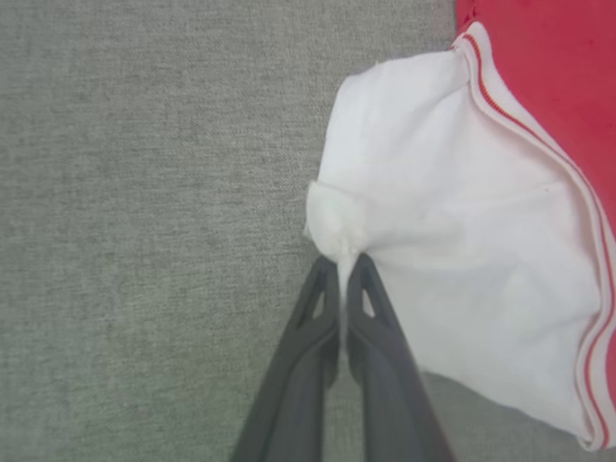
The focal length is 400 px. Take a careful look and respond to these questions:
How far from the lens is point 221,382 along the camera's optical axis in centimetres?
13.1

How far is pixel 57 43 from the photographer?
0.158 metres

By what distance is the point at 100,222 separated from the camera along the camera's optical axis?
14.1 centimetres

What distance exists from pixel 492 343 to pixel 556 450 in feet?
0.169

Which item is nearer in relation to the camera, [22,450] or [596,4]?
[22,450]

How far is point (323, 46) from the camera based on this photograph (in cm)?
16.2

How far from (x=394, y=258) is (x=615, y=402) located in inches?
3.75

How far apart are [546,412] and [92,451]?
14.6cm

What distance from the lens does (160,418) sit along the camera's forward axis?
129 mm

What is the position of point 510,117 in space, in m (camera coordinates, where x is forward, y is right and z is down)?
(0.147, 0.078, -0.044)

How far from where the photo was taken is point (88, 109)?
15.1cm

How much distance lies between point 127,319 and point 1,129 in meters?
0.080

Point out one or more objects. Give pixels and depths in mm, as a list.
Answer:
- white sleeve (459,225): 129 mm

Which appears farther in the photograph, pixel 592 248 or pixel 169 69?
pixel 169 69

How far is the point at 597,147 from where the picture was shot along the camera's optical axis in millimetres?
148

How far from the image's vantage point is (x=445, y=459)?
0.054 meters

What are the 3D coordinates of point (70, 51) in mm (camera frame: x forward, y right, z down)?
(157, -87, -66)
